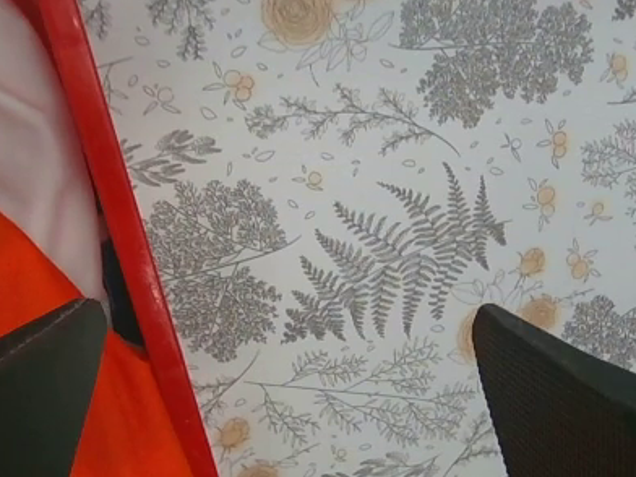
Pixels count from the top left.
Prompt: I need to know which is nearer the camera, point (x=13, y=287) or point (x=5, y=393).
Response: Point (x=5, y=393).

Prompt: What is the distance between point (x=531, y=307) and point (x=197, y=275), measured point to point in millimetres? No need to be exact.
Response: 224 mm.

Prompt: How far into the scene is point (x=570, y=36), counting from the camera in millimetres? No need to be exact.
Response: 394 mm.

